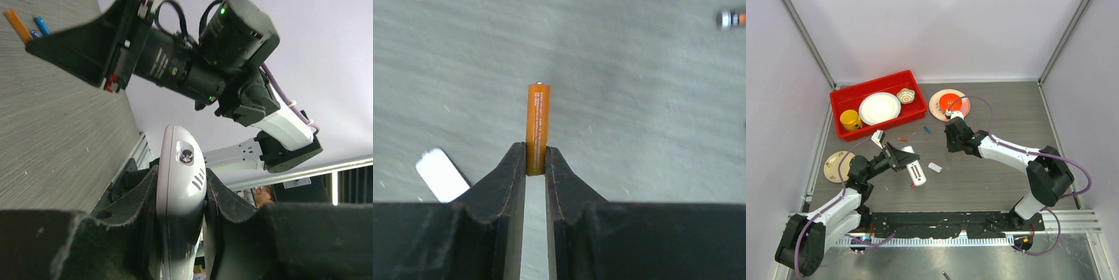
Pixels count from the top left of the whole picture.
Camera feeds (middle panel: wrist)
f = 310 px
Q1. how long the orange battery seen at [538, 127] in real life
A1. The real-world length of the orange battery seen at [538, 127] comes to approximately 4.3 centimetres.

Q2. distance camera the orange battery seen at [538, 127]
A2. Seen from the camera, the orange battery seen at [538, 127] lies at a depth of 14.4 centimetres.

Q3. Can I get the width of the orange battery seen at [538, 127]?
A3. In reality, the orange battery seen at [538, 127] is 1.0 centimetres wide.

